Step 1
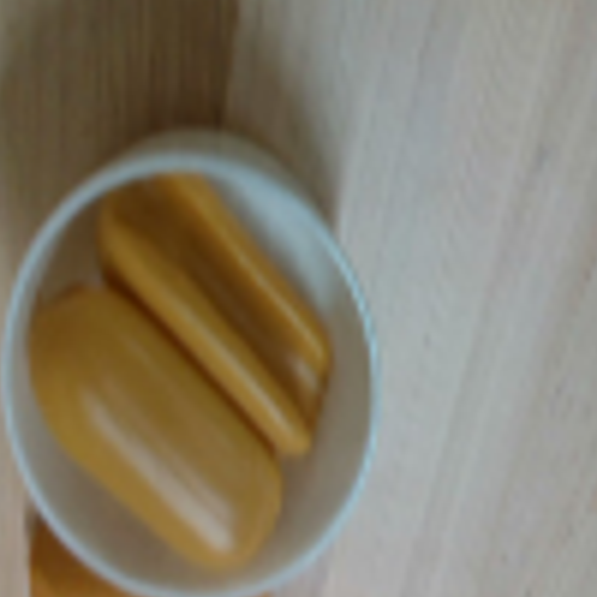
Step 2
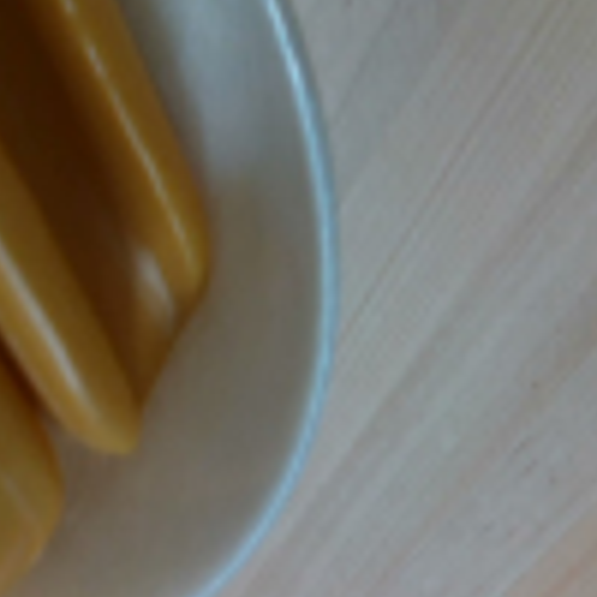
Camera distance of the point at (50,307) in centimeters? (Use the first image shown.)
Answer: 22.0
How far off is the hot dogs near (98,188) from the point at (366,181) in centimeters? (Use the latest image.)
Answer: 5.3
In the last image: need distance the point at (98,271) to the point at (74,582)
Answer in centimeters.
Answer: 3.8
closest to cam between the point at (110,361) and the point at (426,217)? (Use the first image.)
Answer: point at (110,361)
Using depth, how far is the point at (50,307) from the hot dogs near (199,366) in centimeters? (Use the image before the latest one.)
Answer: 4.5
